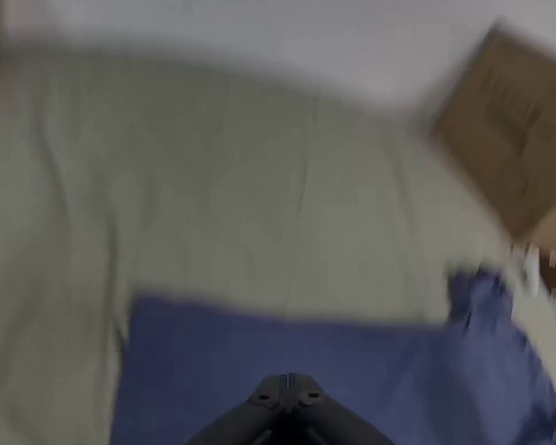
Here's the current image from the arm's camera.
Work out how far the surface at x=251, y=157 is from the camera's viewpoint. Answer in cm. 65.3 cm
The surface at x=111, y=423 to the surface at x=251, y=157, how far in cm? 53.4 cm
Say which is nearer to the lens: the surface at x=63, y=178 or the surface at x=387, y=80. the surface at x=63, y=178
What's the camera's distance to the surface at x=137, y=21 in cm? 77.8 cm
